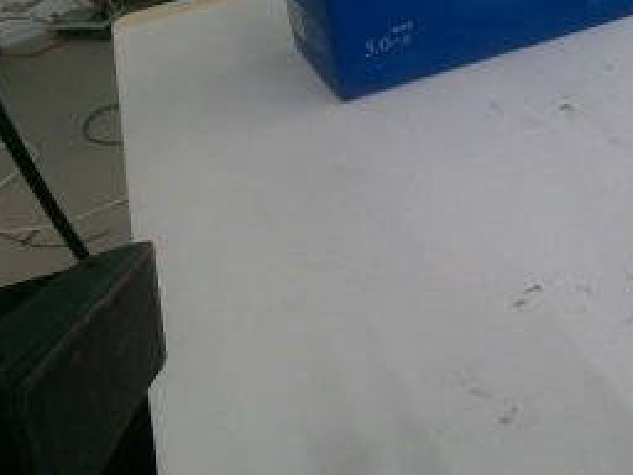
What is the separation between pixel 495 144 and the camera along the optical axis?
0.315m

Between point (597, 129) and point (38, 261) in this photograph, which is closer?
point (597, 129)

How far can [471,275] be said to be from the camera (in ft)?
0.814

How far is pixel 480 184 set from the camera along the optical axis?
0.960ft

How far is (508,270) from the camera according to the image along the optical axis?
0.246 m

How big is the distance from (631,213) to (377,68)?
190 mm

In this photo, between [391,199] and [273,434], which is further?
[391,199]

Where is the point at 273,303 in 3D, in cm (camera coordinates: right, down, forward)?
(-2.0, 3.2, 26.3)

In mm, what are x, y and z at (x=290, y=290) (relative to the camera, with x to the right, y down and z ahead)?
(-12, 26, 266)

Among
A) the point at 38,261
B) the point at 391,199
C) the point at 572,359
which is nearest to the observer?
the point at 572,359

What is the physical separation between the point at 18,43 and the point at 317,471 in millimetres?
2753

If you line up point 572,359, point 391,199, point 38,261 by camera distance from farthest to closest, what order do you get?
point 38,261 → point 391,199 → point 572,359

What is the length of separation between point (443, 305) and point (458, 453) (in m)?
0.067

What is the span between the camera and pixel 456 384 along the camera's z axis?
212mm

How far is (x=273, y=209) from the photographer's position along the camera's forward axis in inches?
12.34

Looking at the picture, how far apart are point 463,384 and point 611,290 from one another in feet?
0.266

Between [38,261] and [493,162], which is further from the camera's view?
[38,261]

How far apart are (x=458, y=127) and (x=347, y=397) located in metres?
0.193

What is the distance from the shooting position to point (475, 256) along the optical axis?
0.842ft

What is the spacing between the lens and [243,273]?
0.282 metres

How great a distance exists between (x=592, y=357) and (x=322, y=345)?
0.112 m

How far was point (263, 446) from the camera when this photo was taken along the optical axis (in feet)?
0.699

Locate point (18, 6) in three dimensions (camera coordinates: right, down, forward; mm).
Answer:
(-1293, -1010, 2420)
